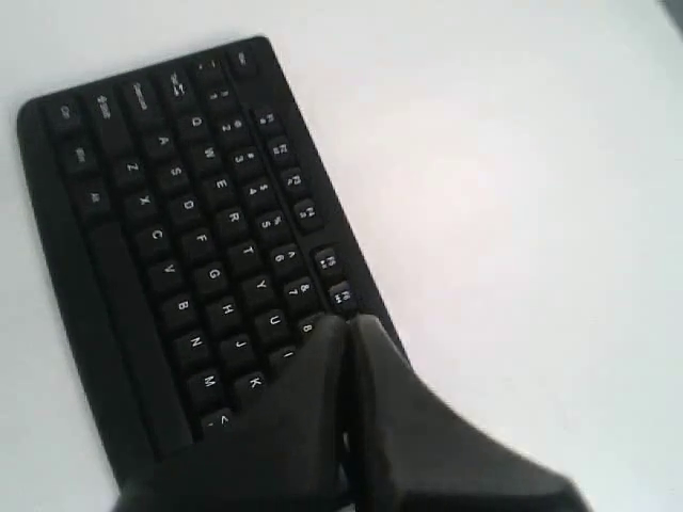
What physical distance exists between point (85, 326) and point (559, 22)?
33.2cm

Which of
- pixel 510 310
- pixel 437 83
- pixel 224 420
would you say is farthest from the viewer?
pixel 437 83

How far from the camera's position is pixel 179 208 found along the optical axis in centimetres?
25.9

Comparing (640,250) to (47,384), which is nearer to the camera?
(47,384)

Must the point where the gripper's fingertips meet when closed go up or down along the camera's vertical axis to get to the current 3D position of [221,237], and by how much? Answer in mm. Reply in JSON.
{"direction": "up", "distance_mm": 32}

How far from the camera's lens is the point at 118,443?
0.23 meters

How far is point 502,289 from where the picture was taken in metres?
0.29

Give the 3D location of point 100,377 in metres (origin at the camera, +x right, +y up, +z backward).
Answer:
(-0.108, -0.064, -0.238)

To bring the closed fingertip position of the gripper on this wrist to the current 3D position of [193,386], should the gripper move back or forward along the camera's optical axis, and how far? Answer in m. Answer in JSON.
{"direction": "forward", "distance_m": 0.117}

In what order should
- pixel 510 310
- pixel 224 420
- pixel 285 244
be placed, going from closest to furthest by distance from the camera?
pixel 224 420 < pixel 285 244 < pixel 510 310

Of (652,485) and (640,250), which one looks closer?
(652,485)

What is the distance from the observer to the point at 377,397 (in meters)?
0.08

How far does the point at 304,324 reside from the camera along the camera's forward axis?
0.25 m

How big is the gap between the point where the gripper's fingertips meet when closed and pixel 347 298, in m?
0.14

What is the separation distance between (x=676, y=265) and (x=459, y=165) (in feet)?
0.44

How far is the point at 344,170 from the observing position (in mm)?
296

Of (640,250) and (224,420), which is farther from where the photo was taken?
(640,250)

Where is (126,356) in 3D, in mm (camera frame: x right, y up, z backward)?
(-97, -56, -240)

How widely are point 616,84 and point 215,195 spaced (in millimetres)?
260

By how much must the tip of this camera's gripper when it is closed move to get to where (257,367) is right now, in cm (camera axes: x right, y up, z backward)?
(-4.0, -2.8, -12.4)

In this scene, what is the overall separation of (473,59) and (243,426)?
0.31 m

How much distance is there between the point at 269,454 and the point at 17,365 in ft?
0.77

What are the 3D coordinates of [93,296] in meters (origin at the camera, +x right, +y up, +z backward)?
(-0.115, -0.029, -0.247)

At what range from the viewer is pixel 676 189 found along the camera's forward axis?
0.32 meters

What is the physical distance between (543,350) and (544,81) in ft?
0.54

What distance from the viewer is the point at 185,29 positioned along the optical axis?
30.6 centimetres

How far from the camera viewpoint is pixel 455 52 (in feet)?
1.08
